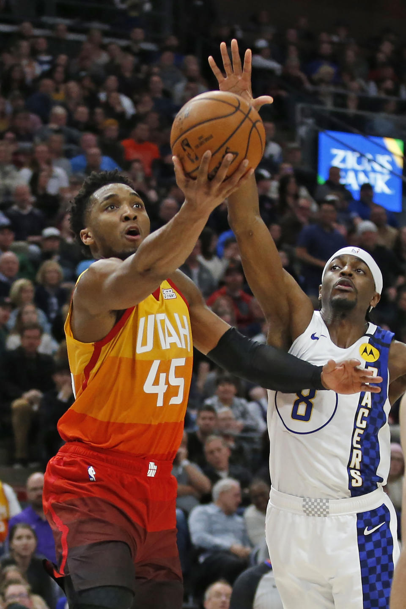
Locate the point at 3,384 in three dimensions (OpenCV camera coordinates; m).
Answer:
(-1.84, 0.74, 16.33)

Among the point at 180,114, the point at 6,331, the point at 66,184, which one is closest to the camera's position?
the point at 180,114

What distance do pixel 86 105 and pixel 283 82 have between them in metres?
6.55

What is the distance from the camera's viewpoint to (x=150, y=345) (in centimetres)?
753

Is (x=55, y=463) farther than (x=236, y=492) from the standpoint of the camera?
No

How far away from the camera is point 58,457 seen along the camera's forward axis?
7609 millimetres

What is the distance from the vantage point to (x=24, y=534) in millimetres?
13195

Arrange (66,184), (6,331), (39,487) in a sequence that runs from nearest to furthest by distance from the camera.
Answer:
1. (39,487)
2. (6,331)
3. (66,184)

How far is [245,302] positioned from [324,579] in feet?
40.6

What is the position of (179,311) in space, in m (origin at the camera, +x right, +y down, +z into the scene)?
(-0.10, 0.03, 7.95)

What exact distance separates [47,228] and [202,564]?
602 centimetres

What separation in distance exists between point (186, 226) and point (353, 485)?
7.41 ft

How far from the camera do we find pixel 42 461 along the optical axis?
52.1ft

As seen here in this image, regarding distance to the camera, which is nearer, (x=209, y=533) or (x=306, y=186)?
(x=209, y=533)

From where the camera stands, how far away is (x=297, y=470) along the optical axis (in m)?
8.38

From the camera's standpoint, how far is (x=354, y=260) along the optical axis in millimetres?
9031

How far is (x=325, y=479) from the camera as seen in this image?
8.23m

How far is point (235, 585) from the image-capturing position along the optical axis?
40.3ft

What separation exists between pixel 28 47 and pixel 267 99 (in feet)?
52.4

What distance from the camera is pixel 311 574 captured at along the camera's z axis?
8070mm

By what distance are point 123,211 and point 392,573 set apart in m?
2.03

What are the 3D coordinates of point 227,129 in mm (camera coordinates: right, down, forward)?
(91, -647, 6535)

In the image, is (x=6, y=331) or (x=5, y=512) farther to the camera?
(x=6, y=331)
